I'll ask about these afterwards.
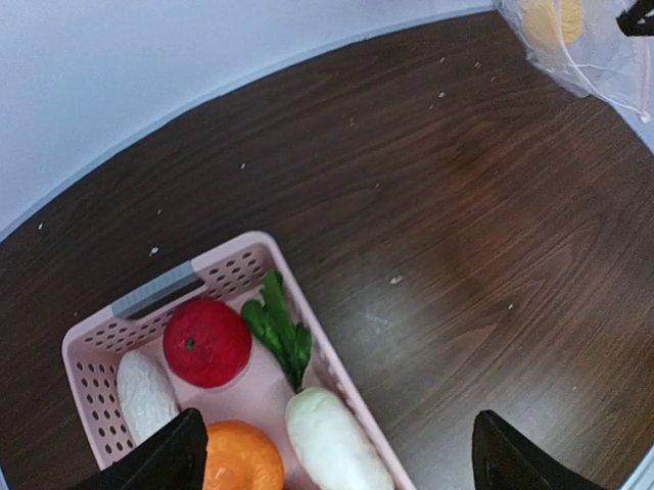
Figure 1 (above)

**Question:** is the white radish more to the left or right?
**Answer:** Left

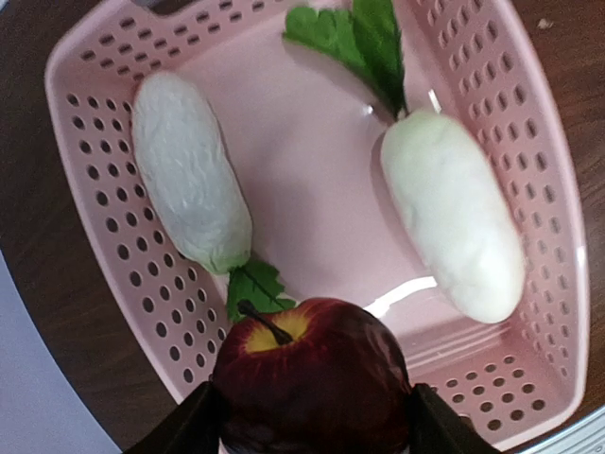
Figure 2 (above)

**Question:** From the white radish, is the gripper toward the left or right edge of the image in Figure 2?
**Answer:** Left

